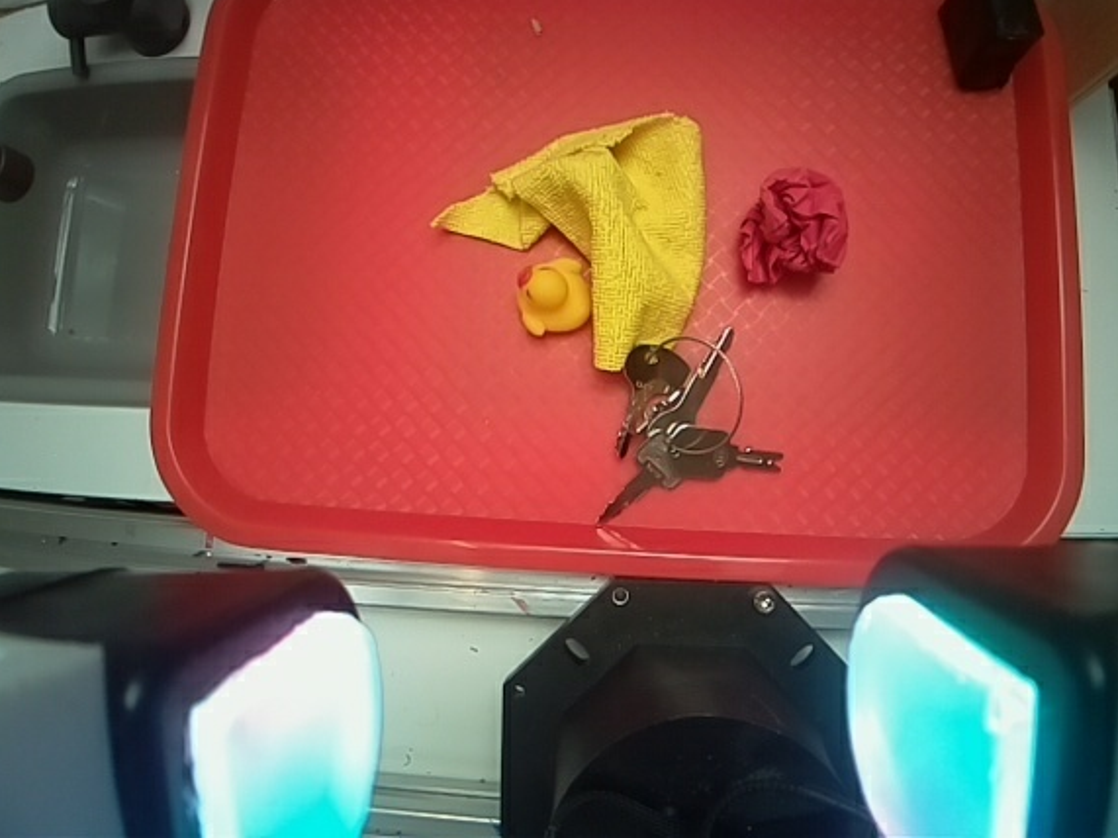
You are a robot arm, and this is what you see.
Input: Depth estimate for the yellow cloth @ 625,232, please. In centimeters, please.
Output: 25.7 cm.
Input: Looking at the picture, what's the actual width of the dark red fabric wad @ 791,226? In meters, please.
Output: 0.045 m.
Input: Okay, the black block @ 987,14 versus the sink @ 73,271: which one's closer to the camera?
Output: The black block.
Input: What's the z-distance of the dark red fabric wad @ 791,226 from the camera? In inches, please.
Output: 10.4 in.
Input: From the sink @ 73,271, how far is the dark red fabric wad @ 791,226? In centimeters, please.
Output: 35.0 cm.
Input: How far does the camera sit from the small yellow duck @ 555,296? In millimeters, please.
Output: 271 mm.
